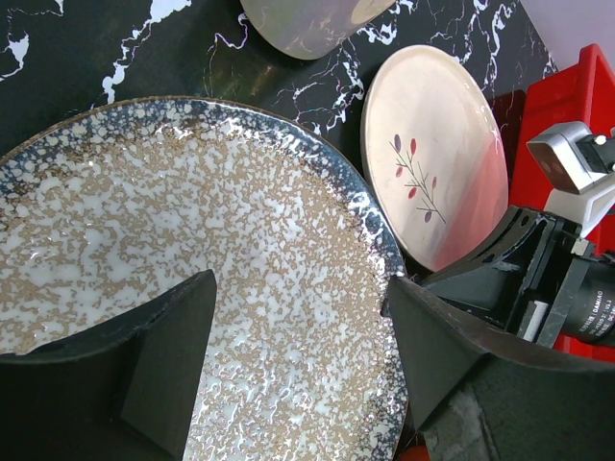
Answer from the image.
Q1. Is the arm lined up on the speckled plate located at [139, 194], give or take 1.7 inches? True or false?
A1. False

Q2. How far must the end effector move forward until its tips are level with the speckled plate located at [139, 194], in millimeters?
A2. About 53 millimeters.

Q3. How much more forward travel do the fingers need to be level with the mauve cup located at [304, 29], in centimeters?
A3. It's 15.9 centimeters.

